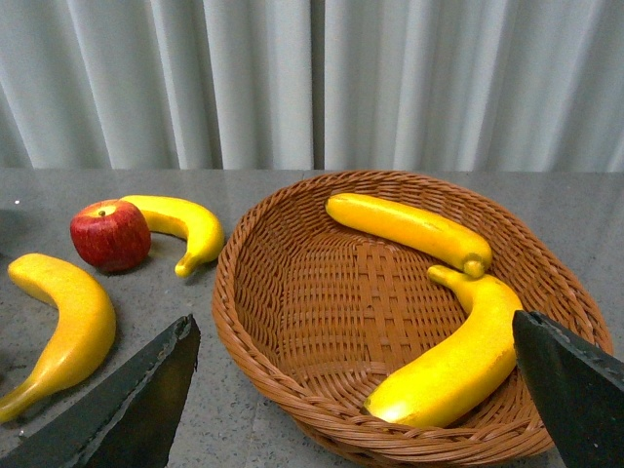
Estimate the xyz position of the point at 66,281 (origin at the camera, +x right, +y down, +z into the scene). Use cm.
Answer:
(-21.1, 3.7, 33.1)

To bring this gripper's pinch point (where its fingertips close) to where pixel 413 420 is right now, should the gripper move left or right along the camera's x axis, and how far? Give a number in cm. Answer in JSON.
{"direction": "right", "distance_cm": 4.6}

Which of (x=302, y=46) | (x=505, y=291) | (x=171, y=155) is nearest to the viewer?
(x=505, y=291)

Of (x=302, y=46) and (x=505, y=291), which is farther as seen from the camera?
(x=302, y=46)

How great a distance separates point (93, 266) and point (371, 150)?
0.464 m

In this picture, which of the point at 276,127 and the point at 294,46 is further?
the point at 276,127

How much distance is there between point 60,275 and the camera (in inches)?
13.31

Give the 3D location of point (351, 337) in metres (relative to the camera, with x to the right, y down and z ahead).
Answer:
(0.030, 0.076, 0.299)

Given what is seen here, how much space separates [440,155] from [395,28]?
221 millimetres

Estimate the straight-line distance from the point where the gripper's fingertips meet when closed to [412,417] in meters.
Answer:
0.135

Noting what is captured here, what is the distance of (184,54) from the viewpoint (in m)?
0.579

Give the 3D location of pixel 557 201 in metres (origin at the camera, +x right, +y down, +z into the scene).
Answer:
(0.348, -0.053, 0.548)

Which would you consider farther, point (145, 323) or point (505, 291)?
point (145, 323)

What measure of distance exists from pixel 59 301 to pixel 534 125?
0.700m

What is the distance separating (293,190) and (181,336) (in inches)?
13.16

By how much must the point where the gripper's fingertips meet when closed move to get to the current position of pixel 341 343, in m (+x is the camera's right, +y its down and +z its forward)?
(0.014, 0.057, 0.193)

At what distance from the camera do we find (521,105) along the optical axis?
62.6cm

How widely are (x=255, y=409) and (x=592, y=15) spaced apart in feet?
2.139

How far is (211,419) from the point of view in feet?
0.827

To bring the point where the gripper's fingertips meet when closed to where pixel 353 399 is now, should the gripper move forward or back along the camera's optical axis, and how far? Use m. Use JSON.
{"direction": "forward", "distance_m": 0.153}

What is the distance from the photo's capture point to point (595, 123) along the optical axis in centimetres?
62.8

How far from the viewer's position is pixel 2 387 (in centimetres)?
27.6

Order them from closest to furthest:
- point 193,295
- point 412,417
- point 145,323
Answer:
point 412,417 < point 145,323 < point 193,295

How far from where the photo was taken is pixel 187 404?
262mm

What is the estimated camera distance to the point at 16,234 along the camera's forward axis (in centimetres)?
47.0

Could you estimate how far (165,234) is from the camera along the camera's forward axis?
1.511 feet

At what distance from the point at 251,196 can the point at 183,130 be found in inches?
7.02
